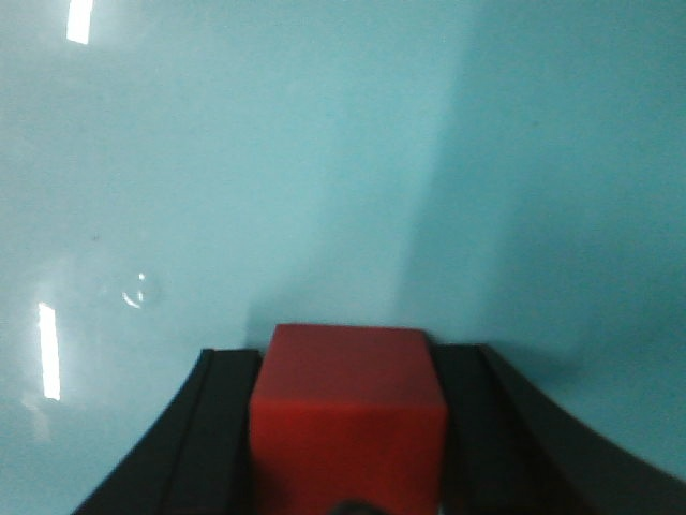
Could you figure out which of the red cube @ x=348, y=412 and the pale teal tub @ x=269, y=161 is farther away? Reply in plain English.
The pale teal tub is the more distant one.
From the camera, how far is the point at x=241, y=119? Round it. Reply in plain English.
12 cm or so.
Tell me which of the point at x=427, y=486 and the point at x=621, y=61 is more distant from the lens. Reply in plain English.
The point at x=621, y=61 is farther.
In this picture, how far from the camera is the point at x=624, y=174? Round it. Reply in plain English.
Approximately 12 cm.
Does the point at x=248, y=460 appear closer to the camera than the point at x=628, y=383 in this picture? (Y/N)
Y
